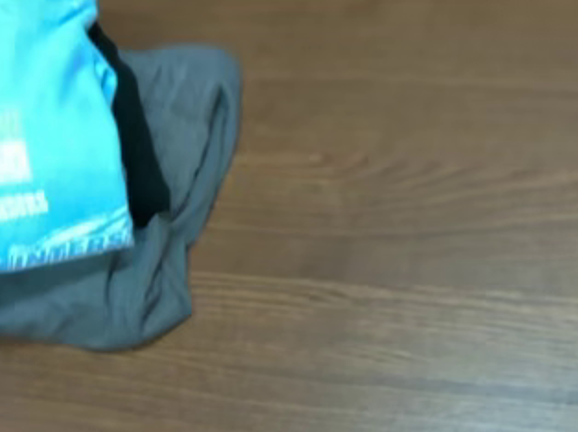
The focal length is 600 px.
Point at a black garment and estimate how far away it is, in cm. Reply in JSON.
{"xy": [150, 197], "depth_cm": 42.6}
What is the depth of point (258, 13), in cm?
59.9
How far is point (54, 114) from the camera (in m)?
0.37
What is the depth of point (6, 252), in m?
0.36
